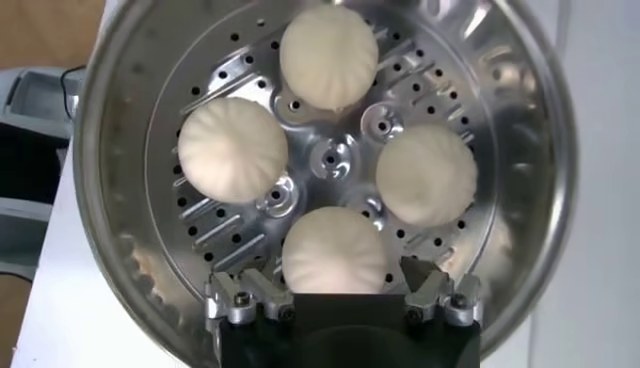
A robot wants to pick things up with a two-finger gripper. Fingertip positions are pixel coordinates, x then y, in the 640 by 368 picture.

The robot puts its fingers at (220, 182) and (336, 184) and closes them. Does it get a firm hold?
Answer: No

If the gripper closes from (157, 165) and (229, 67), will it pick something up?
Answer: No

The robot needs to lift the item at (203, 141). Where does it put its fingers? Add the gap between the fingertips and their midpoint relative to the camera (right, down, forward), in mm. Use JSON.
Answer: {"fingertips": [[196, 199], [278, 108]], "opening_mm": 90, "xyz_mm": [-63, -24, 242]}

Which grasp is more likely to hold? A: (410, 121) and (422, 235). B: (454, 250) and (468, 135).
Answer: A

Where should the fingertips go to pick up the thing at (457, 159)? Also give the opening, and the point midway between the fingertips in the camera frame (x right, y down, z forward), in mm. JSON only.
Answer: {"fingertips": [[406, 120], [437, 235]], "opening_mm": 90, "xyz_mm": [74, -6, 247]}

